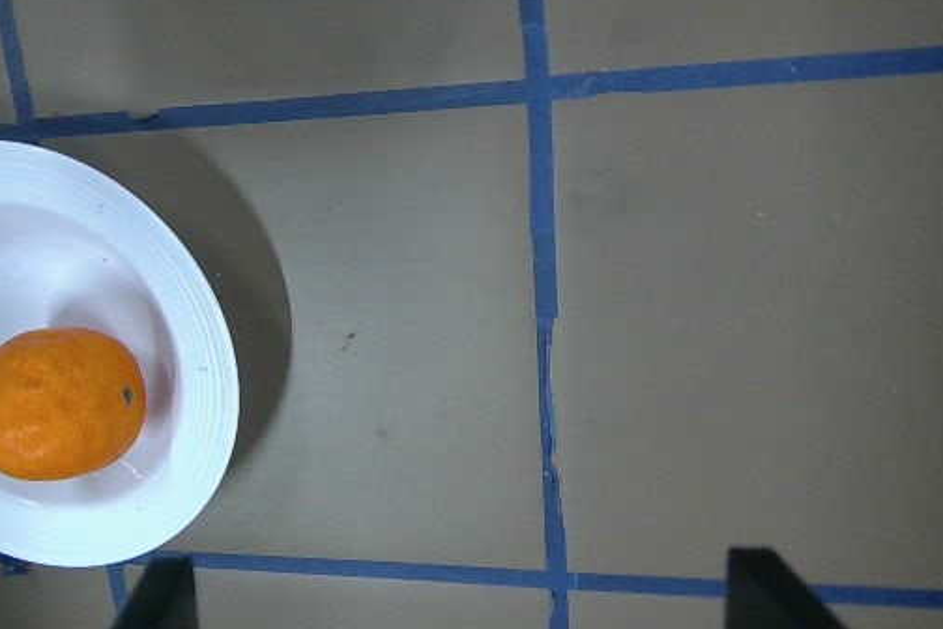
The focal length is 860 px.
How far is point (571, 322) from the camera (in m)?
0.390
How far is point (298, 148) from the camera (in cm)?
39.3
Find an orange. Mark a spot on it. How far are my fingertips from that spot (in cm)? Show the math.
Where the fingertips would meet: at (457, 577), depth ≈ 16.0 cm
Orange: at (60, 390), depth ≈ 38.3 cm
Forward = object depth - fingertip depth = 38.3 - 16.0 = 22.3 cm
Right of the fingertips ≈ -16.1 cm
Down from the fingertips ≈ 0.1 cm
Straight-line distance = √(forward² + right² + down²) = √(22.3² + (-16.1)² + 0.1²) = 27.5 cm
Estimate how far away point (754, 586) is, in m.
0.135
